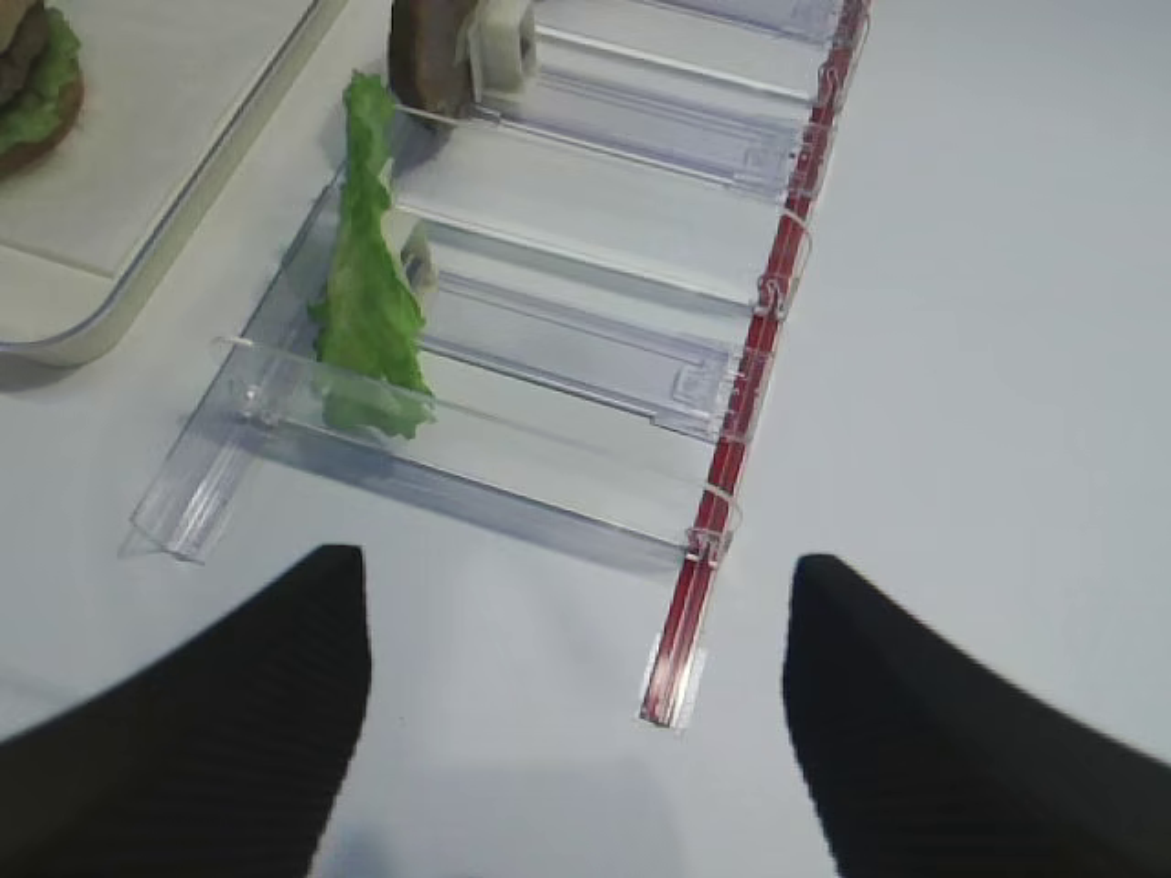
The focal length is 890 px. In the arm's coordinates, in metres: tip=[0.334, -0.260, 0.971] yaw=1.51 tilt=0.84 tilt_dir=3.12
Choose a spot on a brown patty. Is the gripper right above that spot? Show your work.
Brown patty: pixel (425, 52)
Where the gripper would land: (607, 738)
Offset right in the image ≈ -0.063 m
Offset up in the image ≈ 0.228 m
Image right, in the arm's axes = (cos(yaw), sin(yaw)) = (cos(1.51), sin(1.51)) = (0.061, 0.998)
Image up, in the arm's axes = (-sin(yaw), cos(yaw)) = (-0.998, 0.061)
Move = offset right × image right + offset up × image up = -0.063 × (0.061, 0.998) + 0.228 × (-0.998, 0.061) = (-0.231, -0.049) m
Goal = tip + move = (0.334, -0.260) + (-0.231, -0.049) = (0.103, -0.309) m
Length of the move = √((-0.231)² + (-0.049)²) = 0.236 m
Lined up (within 0.02 m)? 0.236 ≥ 0.02, so no
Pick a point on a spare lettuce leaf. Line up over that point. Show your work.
Spare lettuce leaf: pixel (370, 275)
Where the gripper would land: (607, 738)
Offset right in the image ≈ -0.066 m
Offset up in the image ≈ 0.119 m
Image right, in the arm's axes = (cos(yaw), sin(yaw)) = (cos(1.51), sin(1.51)) = (0.061, 0.998)
Image up, in the arm's axes = (-sin(yaw), cos(yaw)) = (-0.998, 0.061)
Move = offset right × image right + offset up × image up = -0.066 × (0.061, 0.998) + 0.119 × (-0.998, 0.061) = (-0.123, -0.059) m
Goal = tip + move = (0.334, -0.260) + (-0.123, -0.059) = (0.211, -0.319) m
Length of the move = √((-0.123)² + (-0.059)²) = 0.136 m
Lined up already (within 0.02 m)? 0.136 ≥ 0.02, so no
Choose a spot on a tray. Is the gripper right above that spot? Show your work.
Tray: pixel (167, 183)
Where the gripper would land: (607, 738)
Offset right in the image ≈ -0.176 m
Offset up in the image ≈ 0.213 m
Image right, in the arm's axes = (cos(yaw), sin(yaw)) = (cos(1.51), sin(1.51)) = (0.061, 0.998)
Image up, in the arm's axes = (-sin(yaw), cos(yaw)) = (-0.998, 0.061)
Move = offset right × image right + offset up × image up = -0.176 × (0.061, 0.998) + 0.213 × (-0.998, 0.061) = (-0.223, -0.163) m
Goal = tip + move = (0.334, -0.260) + (-0.223, -0.163) = (0.111, -0.423) m
Length of the move = √((-0.223)² + (-0.163)²) = 0.276 m
Lined up (within 0.02 m)? 0.276 ≥ 0.02, so no
